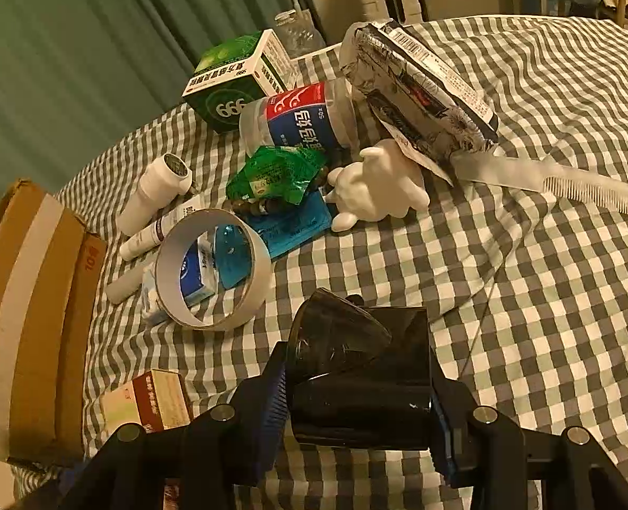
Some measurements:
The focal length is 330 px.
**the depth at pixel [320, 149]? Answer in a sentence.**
Judging by eye, pixel [320, 149] is 24.7 centimeters from the camera.

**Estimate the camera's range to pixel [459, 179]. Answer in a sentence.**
Along the camera's viewing axis, pixel [459, 179] is 20.6 centimeters out.

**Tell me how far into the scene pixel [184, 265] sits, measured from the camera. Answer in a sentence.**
Along the camera's viewing axis, pixel [184, 265] is 24.2 centimeters out.

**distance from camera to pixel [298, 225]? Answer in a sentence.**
Along the camera's viewing axis, pixel [298, 225] is 23.1 centimeters out.

